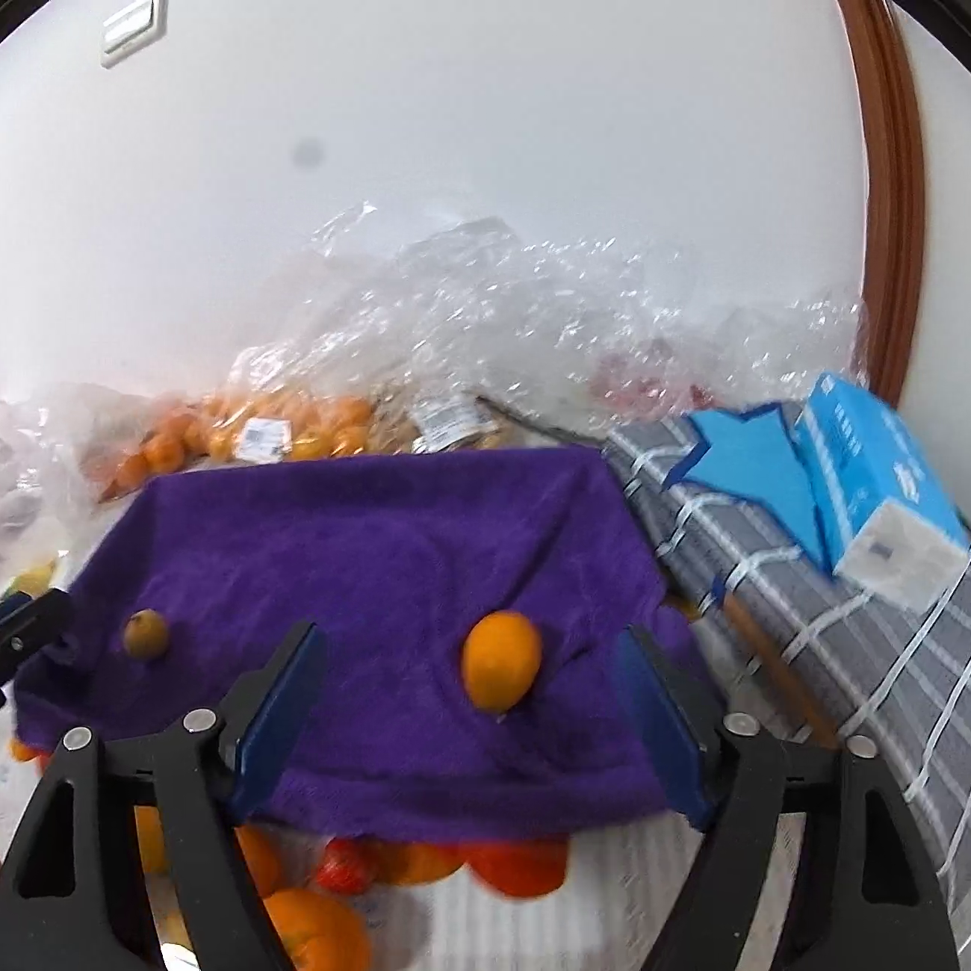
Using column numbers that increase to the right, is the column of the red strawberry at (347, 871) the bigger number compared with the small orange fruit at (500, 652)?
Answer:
no
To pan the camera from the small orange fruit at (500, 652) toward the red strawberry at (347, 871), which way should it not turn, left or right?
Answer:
right
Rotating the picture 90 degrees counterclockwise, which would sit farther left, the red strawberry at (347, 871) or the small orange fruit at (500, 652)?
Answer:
the small orange fruit
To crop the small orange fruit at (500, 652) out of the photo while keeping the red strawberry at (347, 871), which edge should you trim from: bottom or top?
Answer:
top
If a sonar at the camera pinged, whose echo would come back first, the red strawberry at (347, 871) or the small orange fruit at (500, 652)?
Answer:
the red strawberry
